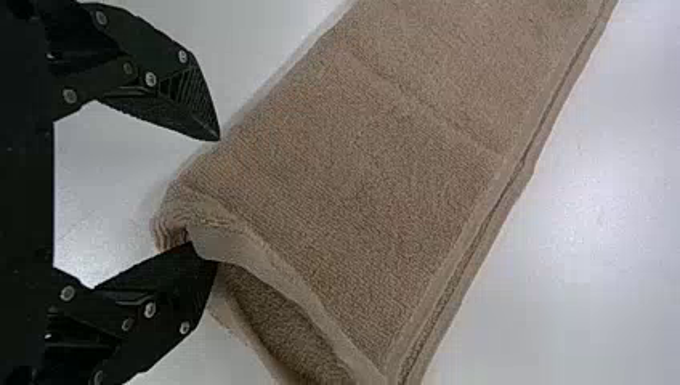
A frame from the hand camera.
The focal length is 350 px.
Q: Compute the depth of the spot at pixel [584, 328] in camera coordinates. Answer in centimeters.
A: 25.1 cm.
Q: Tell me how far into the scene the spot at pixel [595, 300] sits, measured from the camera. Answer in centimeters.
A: 25.7 cm.
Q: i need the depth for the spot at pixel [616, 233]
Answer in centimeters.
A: 27.3 cm.
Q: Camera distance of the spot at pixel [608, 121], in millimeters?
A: 305 mm.
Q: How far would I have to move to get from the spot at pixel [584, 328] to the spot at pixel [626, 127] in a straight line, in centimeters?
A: 17.8 cm.
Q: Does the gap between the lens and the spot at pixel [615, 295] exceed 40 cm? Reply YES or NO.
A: NO.
